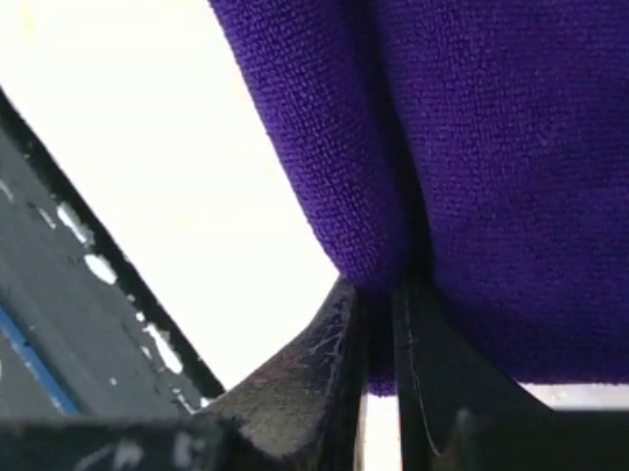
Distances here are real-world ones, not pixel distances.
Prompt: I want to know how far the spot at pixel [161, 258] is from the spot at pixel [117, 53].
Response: About 5.9 centimeters

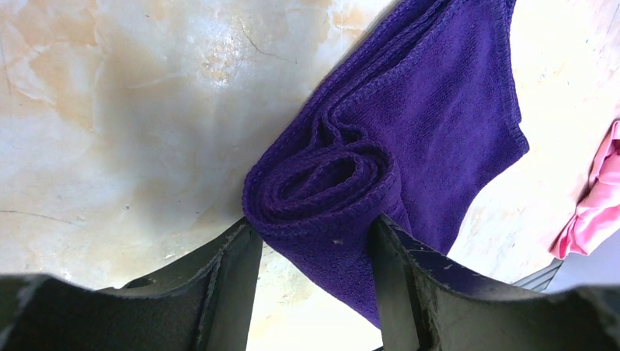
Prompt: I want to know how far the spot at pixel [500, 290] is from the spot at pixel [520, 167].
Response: About 30.2 centimeters

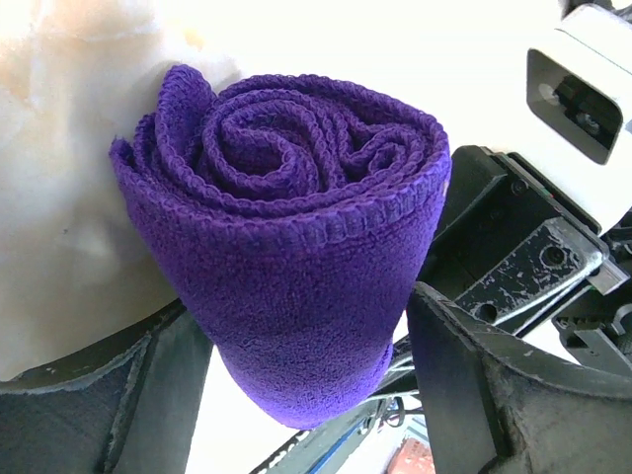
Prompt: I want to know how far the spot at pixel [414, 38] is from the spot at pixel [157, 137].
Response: About 16.6 centimeters

